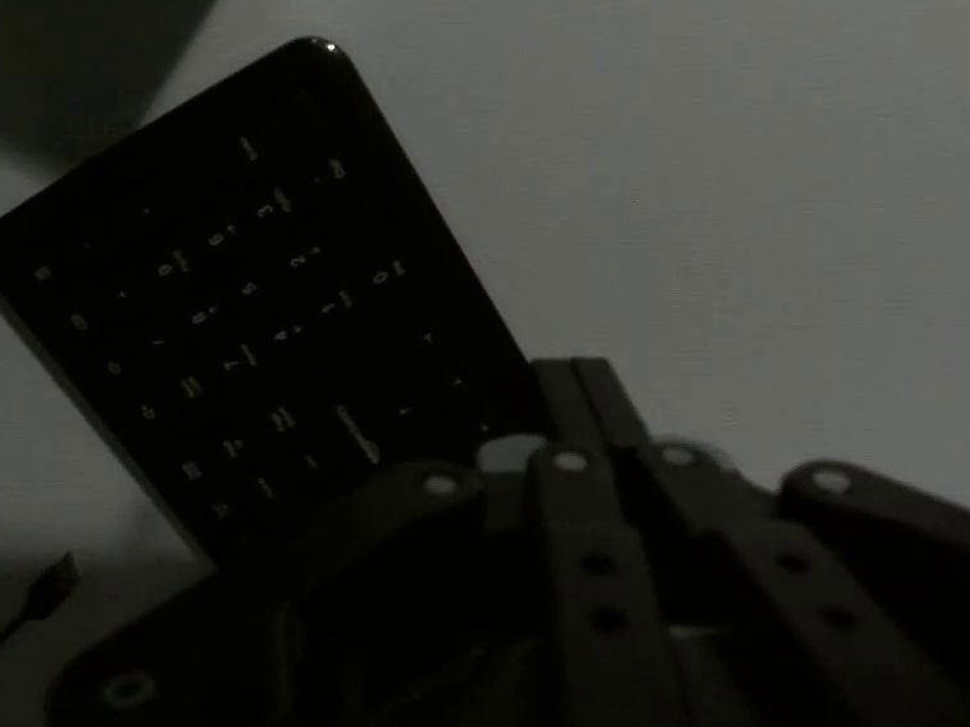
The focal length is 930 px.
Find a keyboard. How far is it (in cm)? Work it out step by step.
Location: (261, 295)
Edges: (93, 425), (442, 220)
Size in the image = √((442 − 93)² + (425 − 220)²) = 405 px
Real size ≈ 13.9 cm
Depth = focal length × real size / size in the image = 930 × 13.9 / 405 = 31.9 cm
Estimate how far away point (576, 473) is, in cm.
11.9
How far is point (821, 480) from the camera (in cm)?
11.9
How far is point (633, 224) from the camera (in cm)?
31.1
